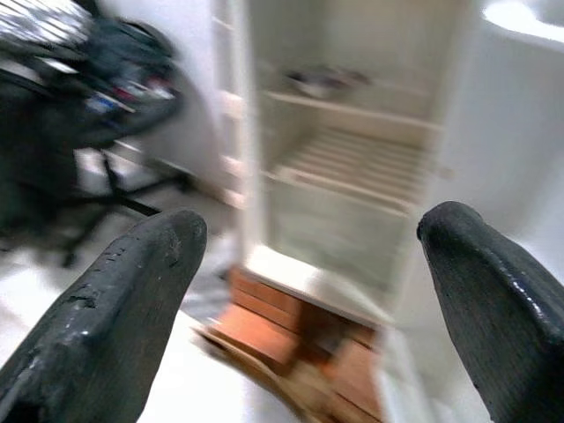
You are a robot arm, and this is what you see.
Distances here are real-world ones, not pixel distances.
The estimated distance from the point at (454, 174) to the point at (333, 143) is 49.6 cm.
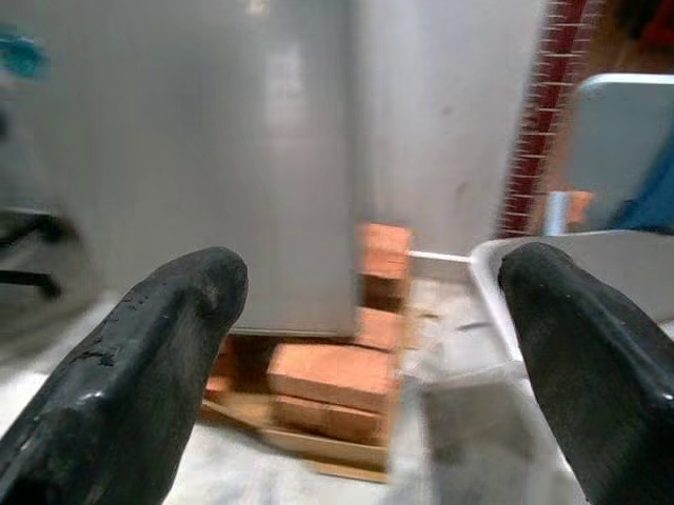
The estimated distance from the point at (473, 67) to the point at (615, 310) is 88.9 cm.
